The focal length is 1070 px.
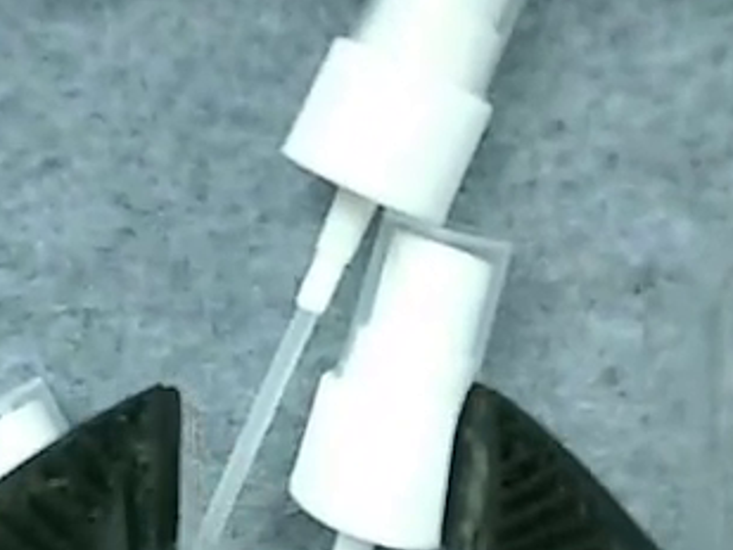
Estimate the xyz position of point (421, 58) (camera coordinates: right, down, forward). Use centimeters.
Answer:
(0.7, -2.6, 13.0)

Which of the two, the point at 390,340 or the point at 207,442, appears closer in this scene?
the point at 390,340

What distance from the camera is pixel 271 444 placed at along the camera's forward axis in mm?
162

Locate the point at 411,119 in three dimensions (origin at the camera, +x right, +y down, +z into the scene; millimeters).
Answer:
(5, -19, 130)

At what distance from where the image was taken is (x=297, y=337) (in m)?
0.158

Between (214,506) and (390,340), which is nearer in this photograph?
(390,340)

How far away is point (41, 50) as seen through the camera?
0.152 metres

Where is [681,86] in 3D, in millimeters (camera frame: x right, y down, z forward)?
(42, -25, 147)

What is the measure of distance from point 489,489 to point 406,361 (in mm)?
28

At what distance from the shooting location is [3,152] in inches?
6.11

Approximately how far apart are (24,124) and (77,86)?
1.0 centimetres

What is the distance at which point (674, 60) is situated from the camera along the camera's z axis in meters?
0.146

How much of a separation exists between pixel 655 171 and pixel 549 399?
35mm

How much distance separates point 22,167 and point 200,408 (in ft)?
0.149

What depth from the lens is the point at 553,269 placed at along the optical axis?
0.153 meters

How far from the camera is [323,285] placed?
0.512ft

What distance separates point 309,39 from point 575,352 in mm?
58

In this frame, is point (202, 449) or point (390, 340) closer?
point (390, 340)

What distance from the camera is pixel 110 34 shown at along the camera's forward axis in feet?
0.495

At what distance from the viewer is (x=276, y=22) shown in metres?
0.149
